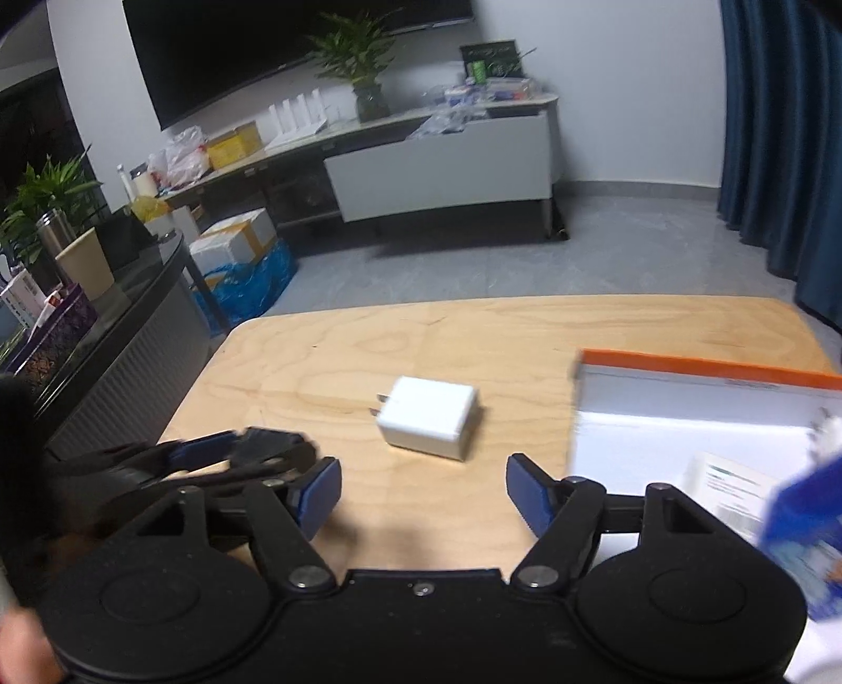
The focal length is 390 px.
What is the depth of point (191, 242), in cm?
111.5
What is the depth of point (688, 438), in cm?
18.7
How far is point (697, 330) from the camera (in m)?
0.249
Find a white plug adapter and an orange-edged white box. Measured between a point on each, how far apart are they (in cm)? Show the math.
White plug adapter: pixel (427, 417), depth ≈ 21.4 cm
Orange-edged white box: pixel (684, 405), depth ≈ 18.8 cm
Difference across the image ≈ 14.7 cm
Depth difference = 21.4 − 18.8 = 2.6 cm
Distance = √(difference across the image² + depth difference²) = √(14.7² + 2.6²) = 14.9 cm
